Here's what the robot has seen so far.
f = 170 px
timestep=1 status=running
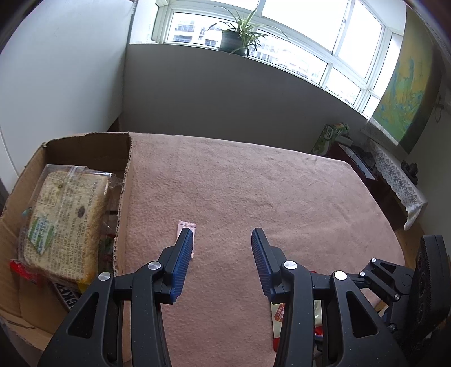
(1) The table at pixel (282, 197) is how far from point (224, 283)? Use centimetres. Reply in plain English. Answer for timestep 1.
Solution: It's about 18.2 cm.
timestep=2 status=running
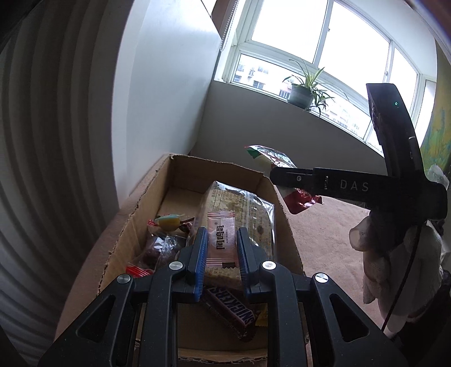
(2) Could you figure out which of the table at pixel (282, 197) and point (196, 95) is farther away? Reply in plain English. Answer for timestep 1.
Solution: Point (196, 95) is the more distant one.
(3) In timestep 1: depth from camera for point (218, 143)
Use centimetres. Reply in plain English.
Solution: Looks like 35.9 cm.
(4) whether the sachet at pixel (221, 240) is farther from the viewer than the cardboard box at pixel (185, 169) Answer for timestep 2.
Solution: no
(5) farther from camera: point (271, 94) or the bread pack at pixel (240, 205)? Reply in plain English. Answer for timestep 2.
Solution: Probably point (271, 94).
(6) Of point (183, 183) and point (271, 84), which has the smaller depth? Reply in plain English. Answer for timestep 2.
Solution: Point (183, 183) sits closer.
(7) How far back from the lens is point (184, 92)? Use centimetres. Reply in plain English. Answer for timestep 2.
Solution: It's about 40.8 cm away.
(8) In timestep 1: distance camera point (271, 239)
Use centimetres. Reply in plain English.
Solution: The camera is 22.2 cm from point (271, 239).
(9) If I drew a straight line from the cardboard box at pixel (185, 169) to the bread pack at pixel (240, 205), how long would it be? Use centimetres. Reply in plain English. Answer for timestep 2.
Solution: Somewhere around 13.4 cm.
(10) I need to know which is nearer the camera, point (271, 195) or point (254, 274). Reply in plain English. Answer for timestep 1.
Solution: Going with point (254, 274).
